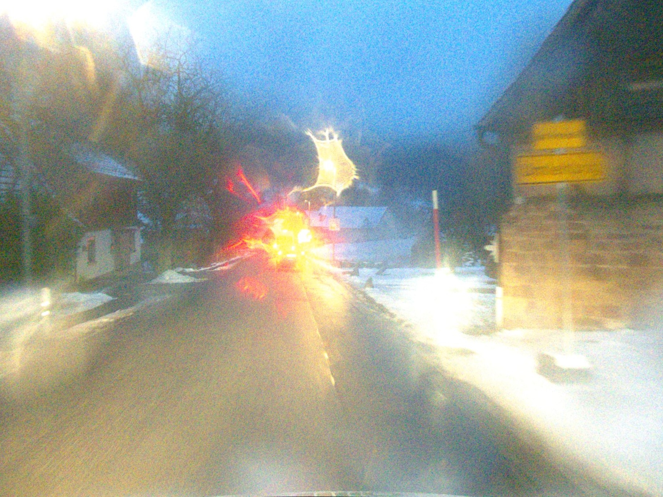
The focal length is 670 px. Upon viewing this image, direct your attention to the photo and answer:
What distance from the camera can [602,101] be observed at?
1160cm

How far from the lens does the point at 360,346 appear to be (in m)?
10.3

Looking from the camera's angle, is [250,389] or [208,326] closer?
[250,389]

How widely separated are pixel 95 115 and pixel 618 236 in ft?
38.3

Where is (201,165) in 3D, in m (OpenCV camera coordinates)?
(-5.78, -3.50, 29.49)

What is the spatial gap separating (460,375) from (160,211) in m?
22.6

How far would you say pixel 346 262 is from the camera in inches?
1485

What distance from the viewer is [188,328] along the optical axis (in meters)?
12.8

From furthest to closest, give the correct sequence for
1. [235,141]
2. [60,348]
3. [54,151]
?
[235,141]
[54,151]
[60,348]

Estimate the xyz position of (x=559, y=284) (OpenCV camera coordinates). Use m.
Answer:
(4.11, 0.63, 12.18)

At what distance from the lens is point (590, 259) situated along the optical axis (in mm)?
11881

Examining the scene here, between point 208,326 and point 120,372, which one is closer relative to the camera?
point 120,372

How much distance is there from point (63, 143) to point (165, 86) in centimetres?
270

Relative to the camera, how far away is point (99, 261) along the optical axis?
109 feet

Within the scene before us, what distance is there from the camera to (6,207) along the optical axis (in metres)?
15.4

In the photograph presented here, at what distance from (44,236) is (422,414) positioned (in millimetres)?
15002

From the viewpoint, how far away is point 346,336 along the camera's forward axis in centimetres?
1171

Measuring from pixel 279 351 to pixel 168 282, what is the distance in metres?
19.4

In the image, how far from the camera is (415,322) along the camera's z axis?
13.5 metres

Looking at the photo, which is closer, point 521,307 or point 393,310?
point 521,307

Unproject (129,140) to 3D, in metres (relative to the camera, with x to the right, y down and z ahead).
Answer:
(-4.98, -2.53, 16.32)

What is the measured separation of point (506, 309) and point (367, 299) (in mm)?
6875

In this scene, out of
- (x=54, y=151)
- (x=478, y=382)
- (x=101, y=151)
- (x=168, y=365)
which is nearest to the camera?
(x=478, y=382)
